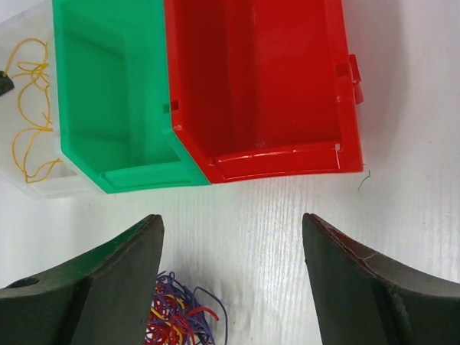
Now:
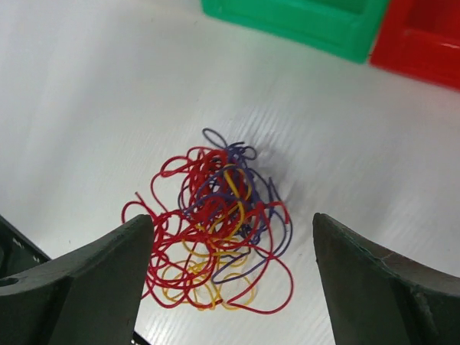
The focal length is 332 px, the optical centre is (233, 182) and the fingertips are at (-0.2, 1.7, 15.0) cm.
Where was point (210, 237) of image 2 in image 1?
out of view
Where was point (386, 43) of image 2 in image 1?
[207, 170]
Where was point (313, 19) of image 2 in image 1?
[163, 173]
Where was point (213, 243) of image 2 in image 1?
out of view
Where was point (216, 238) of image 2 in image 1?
out of view
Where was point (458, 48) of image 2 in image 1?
[247, 157]
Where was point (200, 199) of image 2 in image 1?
[151, 329]
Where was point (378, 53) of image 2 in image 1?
[210, 176]
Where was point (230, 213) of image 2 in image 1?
[170, 333]
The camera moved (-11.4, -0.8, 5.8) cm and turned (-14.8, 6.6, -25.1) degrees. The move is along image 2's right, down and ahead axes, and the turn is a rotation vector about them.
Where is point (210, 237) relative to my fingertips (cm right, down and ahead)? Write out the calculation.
In image 1: out of view, so can't triangulate
Estimated depth ≈ 23.5 cm
Right of the camera = (x - centre x) * depth / focal length = (210 - 233) * 23.5 / 332 = -1.6 cm
Down from the camera = (y - centre y) * depth / focal length = (237 - 182) * 23.5 / 332 = 3.9 cm
From the fingertips = (right, down, depth) - fingertips = (-1.6, 3.9, 23.5) - (-0.2, 1.7, 15.0) = (-1.4, 2.2, 8.5) cm
Would closing now pinch that exact spot? no
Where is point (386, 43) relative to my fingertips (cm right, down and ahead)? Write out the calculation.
In image 1: (207, 170)
Lens distortion: small
Corrected for the turn = (207, 170) rotated by (14.8, -6.6, 25.1) degrees = (194, 64)
Shift in x = 194 - 386 = -192 px
Pixels from centre = 194 - 233 = -39 px
Depth = (focal length * move right - pixels from centre * move ahead) / shift = (332 * (-11.4) - (-39) * 5.8) / (-192) = (-3784.8 - (-226.2)) / (-192) = -3558.6 / (-192) = 18.5 cm
Right of the camera = (x - centre x) * depth / focal length = (386 - 233) * 18.5 / 332 = 8.5 cm
Down from the camera = (y - centre y) * depth / focal length = (43 - 182) * 18.5 / 332 = -7.7 cm
From the fingertips = (right, down, depth) - fingertips = (8.5, -7.7, 18.5) - (-0.2, 1.7, 15.0) = (8.7, -9.4, 3.5) cm
Would closing now pinch that exact spot? no
